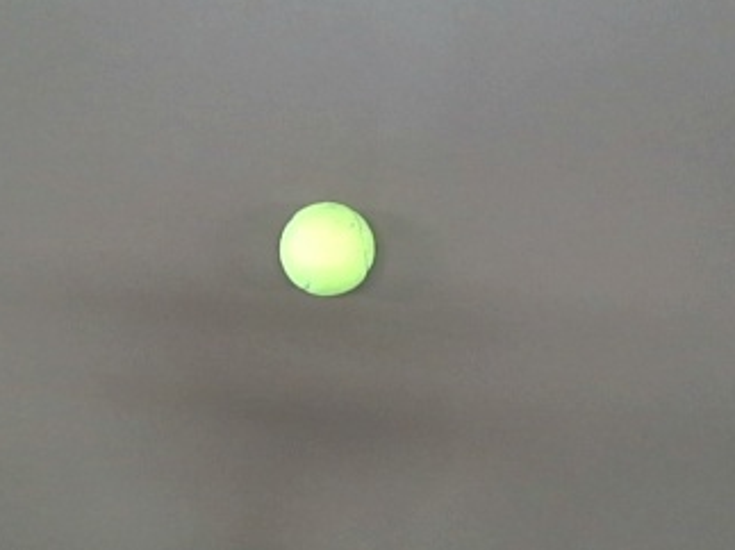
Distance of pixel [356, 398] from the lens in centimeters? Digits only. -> 67.7
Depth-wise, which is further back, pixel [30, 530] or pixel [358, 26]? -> pixel [30, 530]
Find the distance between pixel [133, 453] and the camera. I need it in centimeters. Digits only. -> 69.2
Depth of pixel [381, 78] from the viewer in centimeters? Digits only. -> 61.8
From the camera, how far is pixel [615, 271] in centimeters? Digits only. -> 64.8
